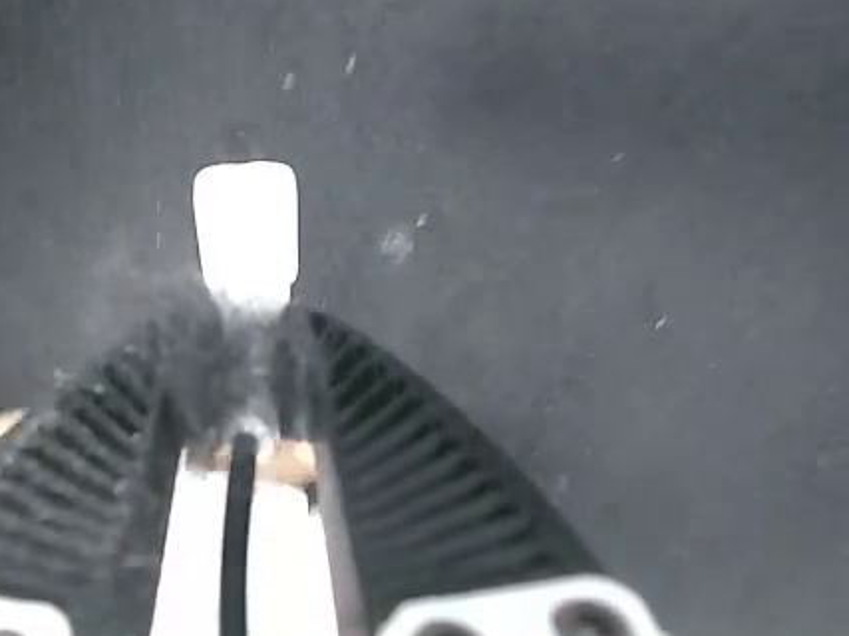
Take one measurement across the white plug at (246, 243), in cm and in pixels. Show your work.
Actual size ≈ 2.1 cm
Edges: (246, 163), (246, 313)
Size in the image = 313 - 163 = 150 px
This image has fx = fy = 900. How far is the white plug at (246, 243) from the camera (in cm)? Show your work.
Distance from the camera = focal length · actual size / size in the image = 900 · 2.1 / 150 = 12.6 cm
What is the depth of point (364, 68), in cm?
19.4
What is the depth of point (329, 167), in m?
0.206
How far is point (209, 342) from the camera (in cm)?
12.3
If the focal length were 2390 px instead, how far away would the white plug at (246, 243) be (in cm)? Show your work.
Distance from the camera = focal length · actual size / size in the image = 2390 · 2.1 / 150 = 33.5 cm
